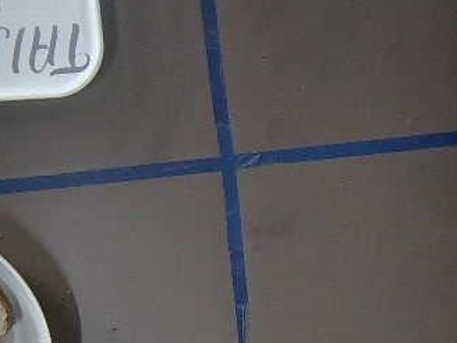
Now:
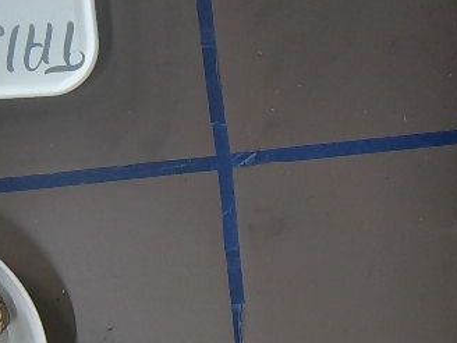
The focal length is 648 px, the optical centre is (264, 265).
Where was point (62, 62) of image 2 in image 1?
[67, 63]
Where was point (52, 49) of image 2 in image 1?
[57, 51]
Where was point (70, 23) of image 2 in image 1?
[75, 25]
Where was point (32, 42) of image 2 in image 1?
[38, 44]
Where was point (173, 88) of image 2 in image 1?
[177, 90]
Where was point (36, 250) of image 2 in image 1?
[41, 250]
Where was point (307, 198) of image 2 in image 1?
[310, 199]
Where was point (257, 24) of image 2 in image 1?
[260, 26]
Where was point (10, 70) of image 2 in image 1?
[16, 72]
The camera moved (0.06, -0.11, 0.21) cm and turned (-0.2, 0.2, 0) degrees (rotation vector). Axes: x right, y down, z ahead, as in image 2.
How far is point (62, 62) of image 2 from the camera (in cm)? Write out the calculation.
In image 1: (67, 63)
Lens distortion: small
With the camera's turn undone = (67, 63) rotated by (0.2, -0.2, 0) degrees = (64, 60)
Disparity in x = 64 - 62 = 2 px, too small to triangulate
Depth ≈ 43.1 cm
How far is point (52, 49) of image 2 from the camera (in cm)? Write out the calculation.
In image 1: (57, 51)
Lens distortion: small
With the camera's turn undone = (57, 51) rotated by (0.2, -0.2, 0) degrees = (54, 48)
Disparity in x = 54 - 52 = 2 px, too small to triangulate
Depth ≈ 42.9 cm
